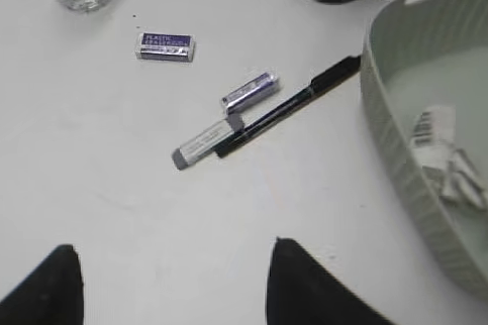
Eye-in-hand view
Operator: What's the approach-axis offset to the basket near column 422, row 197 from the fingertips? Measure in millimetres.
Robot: about 161mm
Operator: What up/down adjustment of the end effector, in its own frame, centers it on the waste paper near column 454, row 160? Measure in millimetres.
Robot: down 56mm
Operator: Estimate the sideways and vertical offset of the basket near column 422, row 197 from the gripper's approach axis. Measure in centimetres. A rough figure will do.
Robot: right 15cm / down 6cm
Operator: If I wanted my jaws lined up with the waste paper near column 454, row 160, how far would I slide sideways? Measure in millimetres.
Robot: right 191mm
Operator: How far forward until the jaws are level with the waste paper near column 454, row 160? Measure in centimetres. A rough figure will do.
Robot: about 21cm
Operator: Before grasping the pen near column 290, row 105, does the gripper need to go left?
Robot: no
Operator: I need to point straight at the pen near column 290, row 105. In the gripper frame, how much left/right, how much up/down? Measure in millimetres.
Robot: right 93mm / down 34mm
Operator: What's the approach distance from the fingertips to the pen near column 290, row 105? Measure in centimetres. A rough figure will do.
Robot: about 27cm
